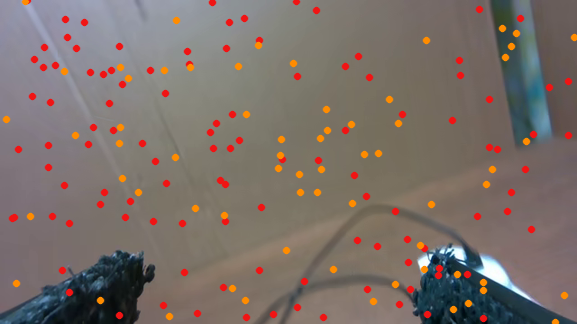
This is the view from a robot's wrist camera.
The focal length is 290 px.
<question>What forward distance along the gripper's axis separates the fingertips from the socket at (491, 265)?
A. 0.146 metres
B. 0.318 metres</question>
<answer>A. 0.146 metres</answer>
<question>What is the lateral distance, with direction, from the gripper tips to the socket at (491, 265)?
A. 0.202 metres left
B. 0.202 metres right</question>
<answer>B. 0.202 metres right</answer>
